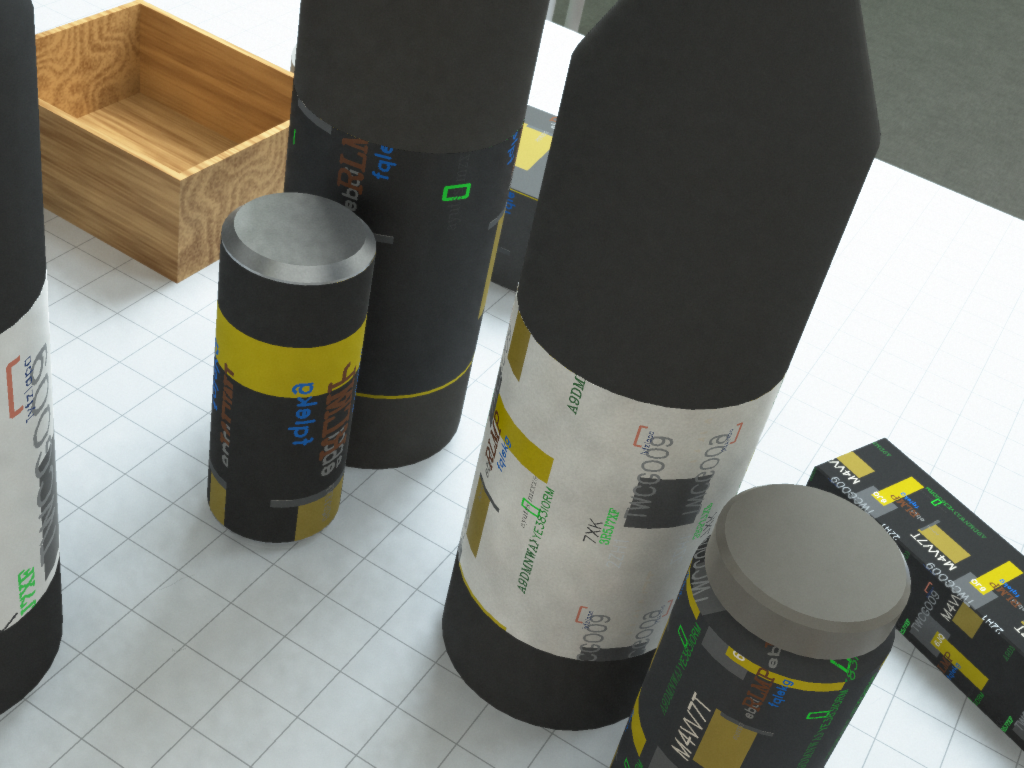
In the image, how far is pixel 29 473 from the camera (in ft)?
1.266

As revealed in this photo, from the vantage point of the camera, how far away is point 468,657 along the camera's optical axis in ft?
1.546

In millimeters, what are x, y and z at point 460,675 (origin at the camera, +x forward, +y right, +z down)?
(480, -19, 108)

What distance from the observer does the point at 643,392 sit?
37.1 cm

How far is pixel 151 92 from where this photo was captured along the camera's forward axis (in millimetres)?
752

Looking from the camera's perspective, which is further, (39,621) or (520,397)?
(39,621)

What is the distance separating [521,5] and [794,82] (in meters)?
0.145

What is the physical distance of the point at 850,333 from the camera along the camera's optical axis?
706 millimetres

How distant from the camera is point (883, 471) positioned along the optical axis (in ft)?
1.835

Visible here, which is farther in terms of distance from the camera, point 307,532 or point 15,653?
point 307,532

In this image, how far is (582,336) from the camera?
370mm

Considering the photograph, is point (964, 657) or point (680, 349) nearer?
point (680, 349)

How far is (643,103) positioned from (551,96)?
0.543m

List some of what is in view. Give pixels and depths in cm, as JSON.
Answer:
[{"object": "can", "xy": [286, 363], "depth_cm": 45.0}]

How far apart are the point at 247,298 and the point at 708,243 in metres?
0.172

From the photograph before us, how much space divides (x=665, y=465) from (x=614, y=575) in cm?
4.9

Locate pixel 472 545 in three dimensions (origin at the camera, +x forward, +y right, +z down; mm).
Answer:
(451, -14, 56)

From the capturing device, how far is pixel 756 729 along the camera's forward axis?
1.188 ft
